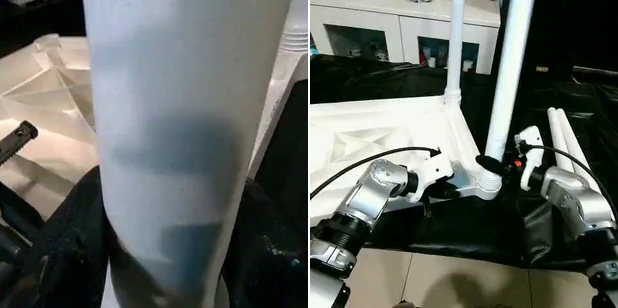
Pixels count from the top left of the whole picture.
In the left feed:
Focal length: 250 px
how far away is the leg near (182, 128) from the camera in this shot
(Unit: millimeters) 50 millimeters
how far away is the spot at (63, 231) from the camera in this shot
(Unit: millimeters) 61 millimeters
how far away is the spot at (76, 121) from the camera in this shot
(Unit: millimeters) 323 millimeters
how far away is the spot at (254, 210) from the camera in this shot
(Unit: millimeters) 70 millimeters
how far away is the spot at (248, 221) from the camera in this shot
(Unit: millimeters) 69 millimeters
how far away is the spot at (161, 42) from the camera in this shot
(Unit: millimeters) 43 millimeters
